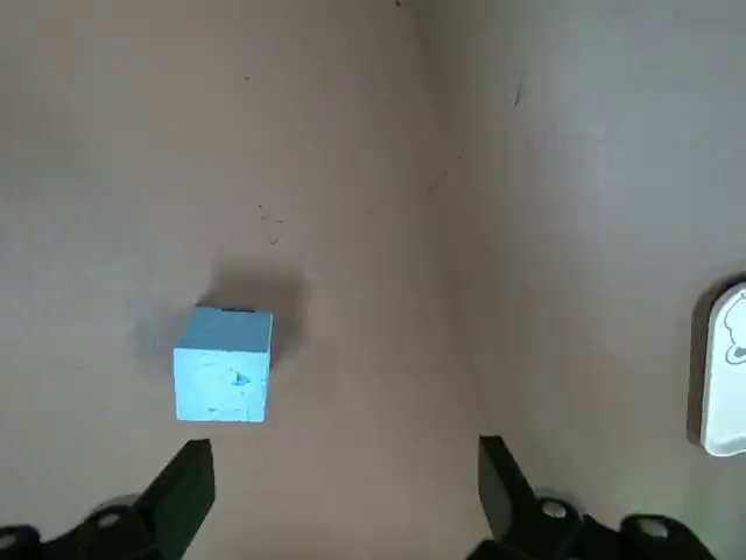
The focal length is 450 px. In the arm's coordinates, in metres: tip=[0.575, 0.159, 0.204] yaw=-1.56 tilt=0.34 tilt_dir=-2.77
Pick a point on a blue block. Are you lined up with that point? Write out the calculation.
Blue block: at (225, 364)
Going straight down, the gripper lands at: (329, 244)
Gap right in the picture ≈ -0.077 m
Gap up in the picture ≈ -0.064 m
Picture right, in the arm's axes = (cos(yaw), sin(yaw)) = (cos(-1.56), sin(-1.56)) = (0.011, -1.000)
Picture up, in the arm's axes = (-sin(yaw), cos(yaw)) = (1.000, 0.011)
Move = gap right × picture right + gap up × picture up = -0.077 × (0.011, -1.000) + (-0.064) × (1.000, 0.011) = (-0.065, 0.076) m
Target = tip + move = (0.575, 0.159) + (-0.065, 0.076) = (0.510, 0.235) m
Distance to move = √((-0.065)² + 0.076²) = 0.100 m
Lined up (within 0.02 m)? 0.100 ≥ 0.02, so no
